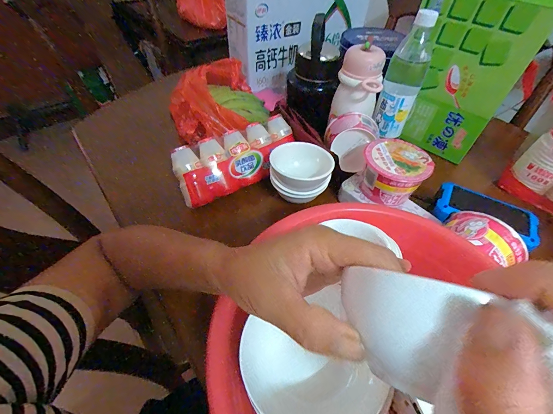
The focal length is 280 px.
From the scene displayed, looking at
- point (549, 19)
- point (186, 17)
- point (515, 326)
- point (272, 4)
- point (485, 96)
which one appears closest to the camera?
point (515, 326)

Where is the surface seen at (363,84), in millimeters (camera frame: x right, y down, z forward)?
(142, -200, 452)

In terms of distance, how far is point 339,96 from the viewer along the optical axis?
50.9 cm

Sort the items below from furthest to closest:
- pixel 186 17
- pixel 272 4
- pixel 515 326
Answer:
pixel 186 17
pixel 272 4
pixel 515 326

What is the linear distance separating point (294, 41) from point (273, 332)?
0.669 meters

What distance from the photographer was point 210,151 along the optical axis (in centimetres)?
43.4

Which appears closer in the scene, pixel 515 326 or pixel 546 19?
pixel 515 326

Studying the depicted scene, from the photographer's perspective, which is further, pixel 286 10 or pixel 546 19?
pixel 286 10

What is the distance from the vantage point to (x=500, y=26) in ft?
1.368

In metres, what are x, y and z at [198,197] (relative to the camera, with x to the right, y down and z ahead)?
(-0.123, -0.015, 0.434)

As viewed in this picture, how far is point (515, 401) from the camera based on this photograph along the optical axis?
0.275 ft

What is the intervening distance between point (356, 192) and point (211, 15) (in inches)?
46.99

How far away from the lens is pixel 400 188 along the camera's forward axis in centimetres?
39.4

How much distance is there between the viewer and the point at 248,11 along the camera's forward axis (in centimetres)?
57.4

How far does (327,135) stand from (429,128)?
23.3 centimetres

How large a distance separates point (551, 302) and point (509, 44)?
50.5 centimetres

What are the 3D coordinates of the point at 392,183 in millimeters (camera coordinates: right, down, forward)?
(164, -33, 393)

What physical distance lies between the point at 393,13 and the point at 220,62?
0.692m

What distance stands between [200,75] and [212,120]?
0.091m

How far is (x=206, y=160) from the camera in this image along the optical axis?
42.8 centimetres

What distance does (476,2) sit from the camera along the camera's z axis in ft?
1.379

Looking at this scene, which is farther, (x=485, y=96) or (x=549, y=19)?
(x=485, y=96)

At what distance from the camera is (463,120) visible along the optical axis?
1.710 feet
